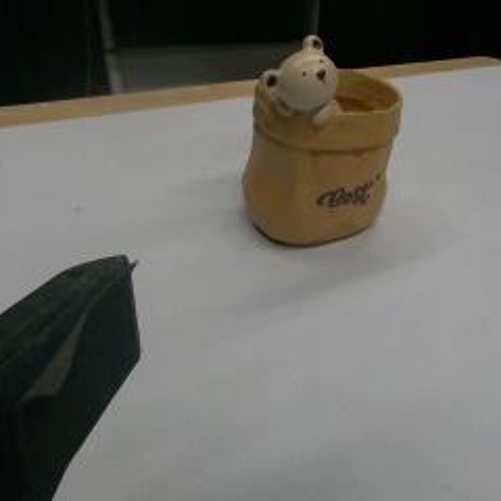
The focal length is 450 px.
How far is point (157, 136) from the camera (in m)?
0.35
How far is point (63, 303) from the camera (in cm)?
6.9
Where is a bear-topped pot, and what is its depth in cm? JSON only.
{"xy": [316, 182], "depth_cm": 22.8}
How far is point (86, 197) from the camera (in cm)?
27.7
